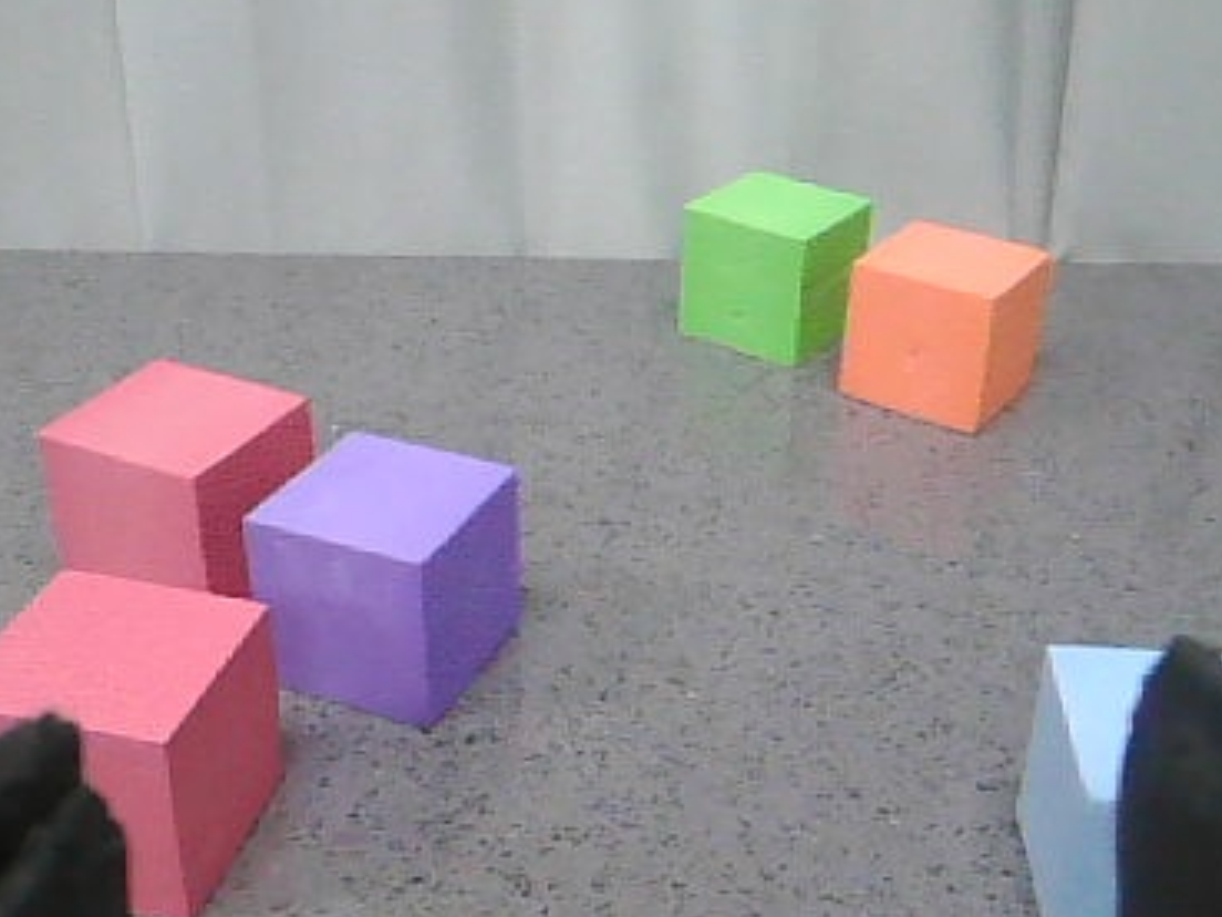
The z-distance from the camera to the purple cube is 0.46 meters.
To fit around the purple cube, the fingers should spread 0.09 meters.
